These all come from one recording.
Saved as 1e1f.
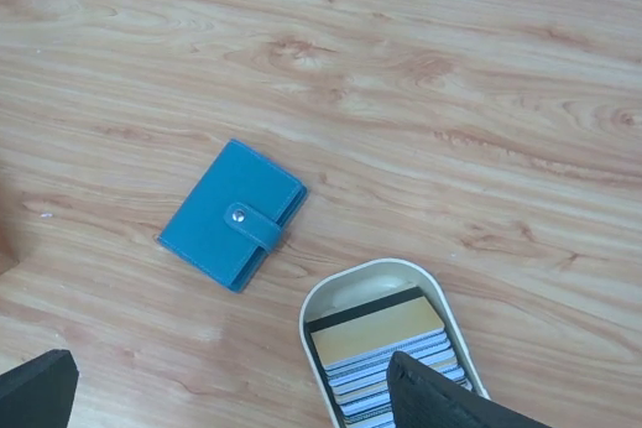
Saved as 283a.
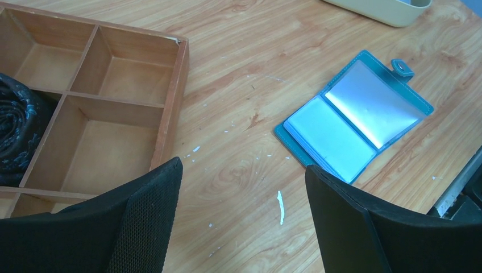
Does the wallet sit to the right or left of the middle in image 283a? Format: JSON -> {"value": "right"}
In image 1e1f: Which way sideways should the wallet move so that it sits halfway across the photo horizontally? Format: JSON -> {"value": "right"}
